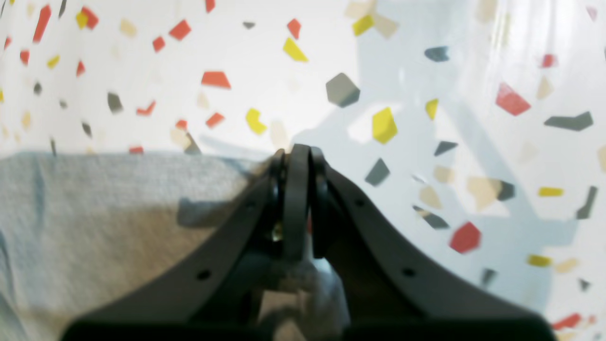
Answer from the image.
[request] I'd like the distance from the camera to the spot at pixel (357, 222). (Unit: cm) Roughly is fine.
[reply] 7 cm
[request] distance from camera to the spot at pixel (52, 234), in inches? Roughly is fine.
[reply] 5 in
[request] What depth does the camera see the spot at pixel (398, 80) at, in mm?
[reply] 112 mm
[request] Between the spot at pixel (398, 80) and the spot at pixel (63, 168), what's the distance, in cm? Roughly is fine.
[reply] 17 cm
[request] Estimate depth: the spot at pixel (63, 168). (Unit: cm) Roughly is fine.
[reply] 13 cm
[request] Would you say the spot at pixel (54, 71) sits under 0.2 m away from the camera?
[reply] yes
